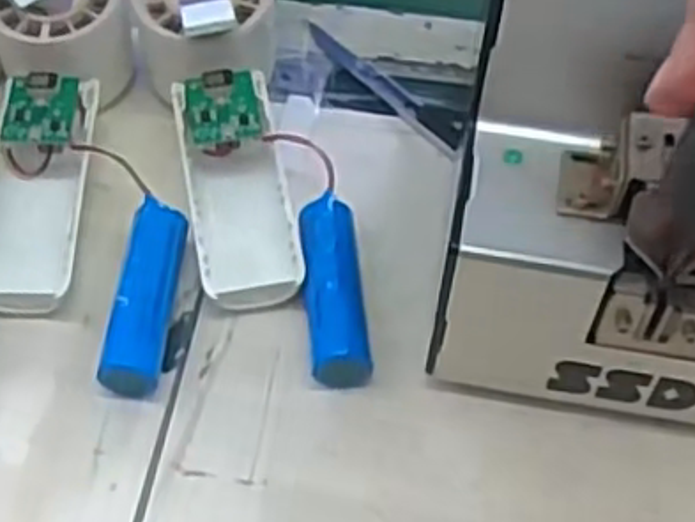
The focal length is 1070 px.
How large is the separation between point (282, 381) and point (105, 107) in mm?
151

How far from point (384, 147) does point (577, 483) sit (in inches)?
6.51

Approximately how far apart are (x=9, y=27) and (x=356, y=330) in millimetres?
184

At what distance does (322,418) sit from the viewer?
0.376 m

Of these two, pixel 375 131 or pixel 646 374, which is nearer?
pixel 646 374

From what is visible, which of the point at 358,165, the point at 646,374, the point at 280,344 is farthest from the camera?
the point at 358,165

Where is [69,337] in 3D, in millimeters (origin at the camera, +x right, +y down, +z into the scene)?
(-102, 28, 389)

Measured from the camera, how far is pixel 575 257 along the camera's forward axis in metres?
0.324

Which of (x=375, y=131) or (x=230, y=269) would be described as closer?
(x=230, y=269)

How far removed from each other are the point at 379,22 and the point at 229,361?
0.196 metres

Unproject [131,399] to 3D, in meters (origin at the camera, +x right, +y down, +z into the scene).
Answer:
(-0.076, 0.048, 0.373)

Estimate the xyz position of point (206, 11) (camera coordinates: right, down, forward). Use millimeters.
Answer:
(-55, -97, 412)

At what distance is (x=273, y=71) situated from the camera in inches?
18.64

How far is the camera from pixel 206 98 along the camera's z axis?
41.8 cm

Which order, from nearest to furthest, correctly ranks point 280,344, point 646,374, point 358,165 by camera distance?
point 646,374 → point 280,344 → point 358,165

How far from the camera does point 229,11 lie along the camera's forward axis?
0.412 m

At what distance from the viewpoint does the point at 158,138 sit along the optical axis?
1.507 ft

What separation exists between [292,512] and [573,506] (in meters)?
0.093

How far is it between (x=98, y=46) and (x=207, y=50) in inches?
1.88

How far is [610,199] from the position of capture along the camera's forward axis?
0.321m

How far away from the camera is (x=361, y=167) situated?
450 mm

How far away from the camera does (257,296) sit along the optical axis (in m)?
0.389
